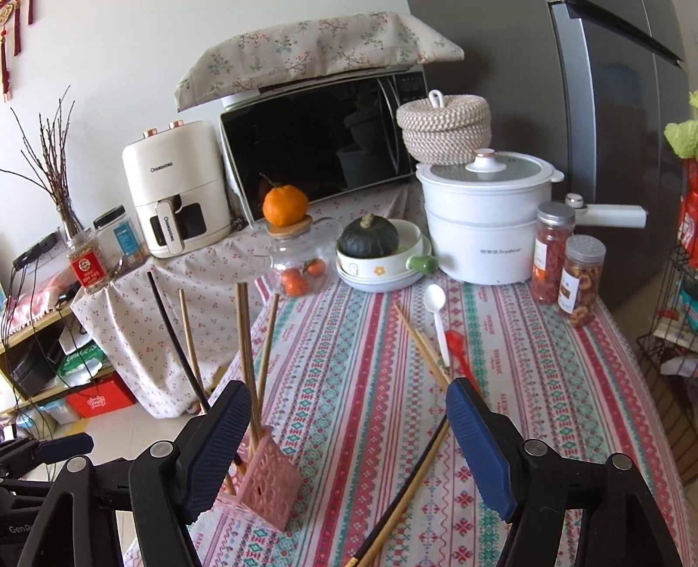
Q: How far does the camera sit from the holder at x=273, y=480?
1. 0.249 meters
2. 0.382 meters
A: 1.
Q: Camera-to-white spoon at x=436, y=305 range?
1. 0.224 meters
2. 0.485 meters
3. 2.275 meters
4. 1.051 meters
A: 2.
Q: Camera-to-red spoon at x=458, y=345 range?
1. 0.620 meters
2. 0.413 meters
A: 2.
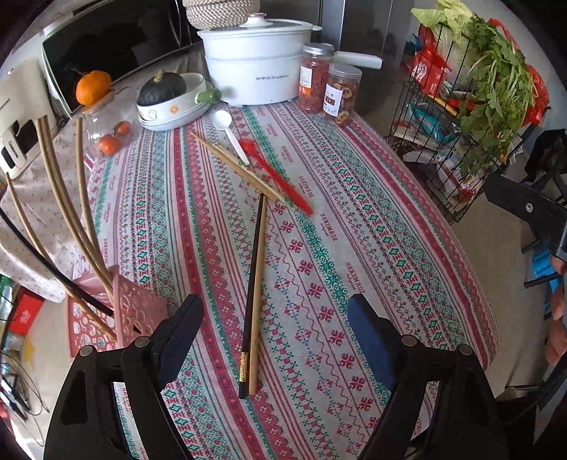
Q: How far does the camera sit from the red spoon at x=276, y=176?
1. 0.692 meters
2. 0.305 meters
3. 0.460 meters
4. 0.203 meters
A: 2.
Q: Camera-to-pink holder at x=117, y=314 range?
1. 0.076 meters
2. 0.121 meters
A: 2.
Q: Camera-to-patterned worktop at x=354, y=230 range?
1. 0.112 meters
2. 0.072 meters
3. 0.173 meters
4. 0.266 meters
A: 4.
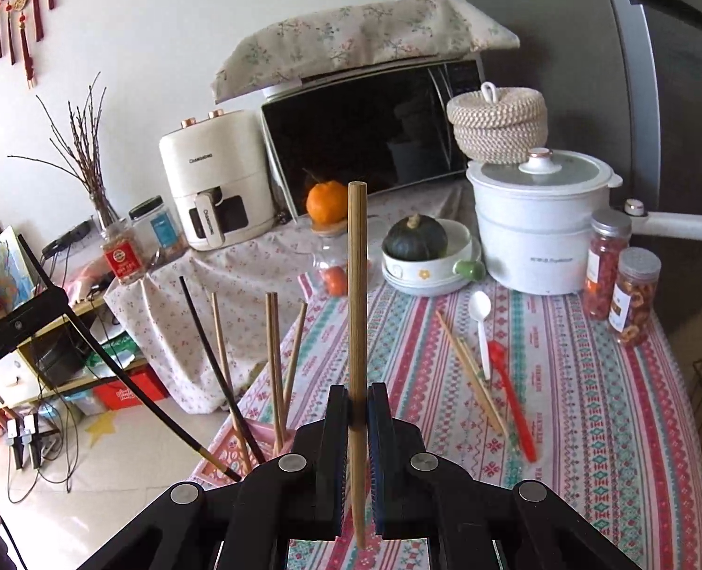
Q: How far does the camera sit from the white pot at x=539, y=229?
1. 0.836 meters
2. 1.690 meters
3. 0.414 meters
4. 0.205 meters
A: 3.
Q: Camera-to-white spoon at x=479, y=316 range?
1. 0.236 meters
2. 0.478 meters
A: 2.
Q: Camera-to-red spoon at x=511, y=397 range?
1. 0.750 meters
2. 0.355 meters
3. 3.346 meters
4. 1.584 meters
A: 2.
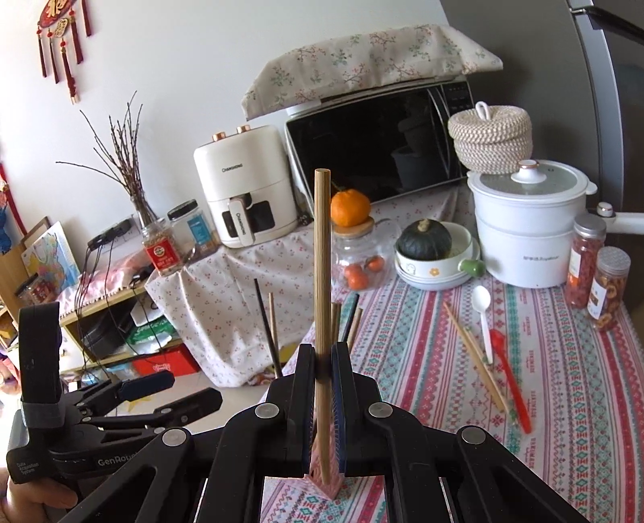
Q: How far does the camera sit from the red utensil at x=509, y=374?
1. 0.032 meters
2. 0.332 meters
3. 0.069 meters
4. 0.152 meters
A: 2.
Q: Camera-to-wooden chopstick at x=323, y=258 range?
1. 0.122 meters
2. 0.185 meters
A: 1.
Q: Camera-to-white spoon at x=483, y=314 range?
1. 0.266 meters
2. 0.430 meters
3. 0.165 meters
4. 0.694 meters
A: 2.
